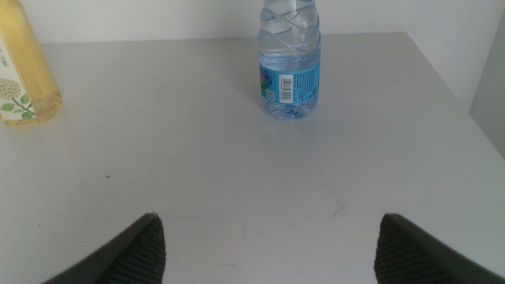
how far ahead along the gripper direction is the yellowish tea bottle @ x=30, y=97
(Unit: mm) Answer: Close to 297mm.
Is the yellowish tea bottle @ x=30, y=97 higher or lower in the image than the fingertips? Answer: In the image, the yellowish tea bottle @ x=30, y=97 appears higher than the fingertips.
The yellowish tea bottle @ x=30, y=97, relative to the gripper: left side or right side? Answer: The answer is left.
